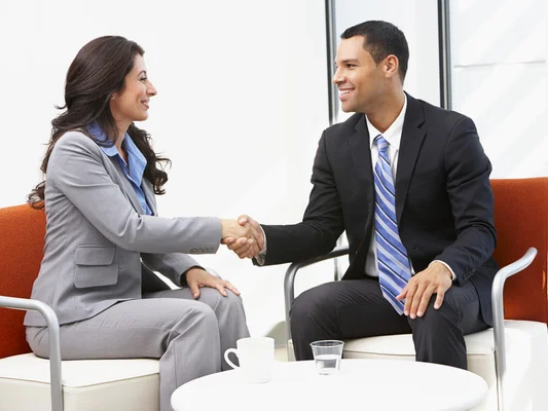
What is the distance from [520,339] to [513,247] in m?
0.38

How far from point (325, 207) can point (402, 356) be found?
2.36 feet

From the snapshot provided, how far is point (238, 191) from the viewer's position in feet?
16.2

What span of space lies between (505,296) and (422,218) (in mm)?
421

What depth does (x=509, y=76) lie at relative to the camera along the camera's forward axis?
404 cm

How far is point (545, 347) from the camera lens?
9.38 feet

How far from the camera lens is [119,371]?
95.2 inches

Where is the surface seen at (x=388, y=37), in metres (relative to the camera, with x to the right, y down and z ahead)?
(0.41, -0.60, 3.11)

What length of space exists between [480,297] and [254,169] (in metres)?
2.43

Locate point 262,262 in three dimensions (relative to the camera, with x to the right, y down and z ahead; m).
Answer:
(-0.04, 0.20, 3.07)

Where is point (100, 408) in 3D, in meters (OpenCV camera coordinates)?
(-0.46, 0.54, 2.34)

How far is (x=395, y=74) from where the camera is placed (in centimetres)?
311

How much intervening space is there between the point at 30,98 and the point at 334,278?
2135mm

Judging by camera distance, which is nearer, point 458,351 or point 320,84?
point 458,351

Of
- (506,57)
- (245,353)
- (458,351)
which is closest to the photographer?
(245,353)

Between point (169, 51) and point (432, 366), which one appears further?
point (169, 51)

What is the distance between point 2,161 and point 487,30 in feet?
7.69

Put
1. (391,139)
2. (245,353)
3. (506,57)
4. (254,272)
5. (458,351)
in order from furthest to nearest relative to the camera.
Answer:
(254,272), (506,57), (391,139), (458,351), (245,353)

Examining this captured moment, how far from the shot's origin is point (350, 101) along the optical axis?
10.1 feet

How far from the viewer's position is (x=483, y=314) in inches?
109

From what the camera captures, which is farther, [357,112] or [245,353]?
[357,112]

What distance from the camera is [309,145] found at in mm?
5138

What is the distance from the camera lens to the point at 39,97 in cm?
410
